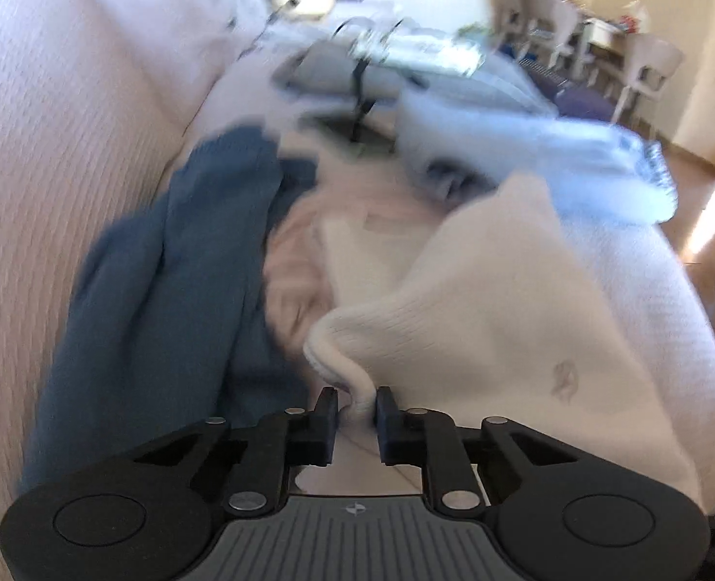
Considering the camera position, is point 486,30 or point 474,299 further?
point 486,30

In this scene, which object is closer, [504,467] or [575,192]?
[504,467]

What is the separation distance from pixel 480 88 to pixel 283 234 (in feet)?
1.281

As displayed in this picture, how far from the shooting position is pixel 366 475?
0.567 feet

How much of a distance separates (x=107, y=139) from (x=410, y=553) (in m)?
0.288

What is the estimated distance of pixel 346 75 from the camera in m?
0.422

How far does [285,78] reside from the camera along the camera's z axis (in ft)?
1.477

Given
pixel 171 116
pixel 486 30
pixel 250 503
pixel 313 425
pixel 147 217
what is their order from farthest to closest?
pixel 486 30 → pixel 171 116 → pixel 147 217 → pixel 313 425 → pixel 250 503

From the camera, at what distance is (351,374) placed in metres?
0.146

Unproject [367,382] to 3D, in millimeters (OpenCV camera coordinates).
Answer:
(4, 37, 146)

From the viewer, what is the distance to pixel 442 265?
0.171 m

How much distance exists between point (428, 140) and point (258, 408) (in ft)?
0.734

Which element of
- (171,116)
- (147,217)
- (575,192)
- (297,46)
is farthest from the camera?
(297,46)

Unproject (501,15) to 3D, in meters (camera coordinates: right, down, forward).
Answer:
(1.248, -2.420, 2.317)

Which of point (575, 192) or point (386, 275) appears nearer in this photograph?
point (386, 275)

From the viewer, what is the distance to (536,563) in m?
0.038

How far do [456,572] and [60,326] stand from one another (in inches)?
7.41

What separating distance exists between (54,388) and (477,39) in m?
3.489

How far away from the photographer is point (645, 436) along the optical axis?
12.8cm

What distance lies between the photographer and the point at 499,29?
2432 mm

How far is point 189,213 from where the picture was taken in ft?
0.699

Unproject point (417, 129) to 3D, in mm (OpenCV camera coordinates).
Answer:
(50, -135, 281)

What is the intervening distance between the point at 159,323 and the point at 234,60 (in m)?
0.606
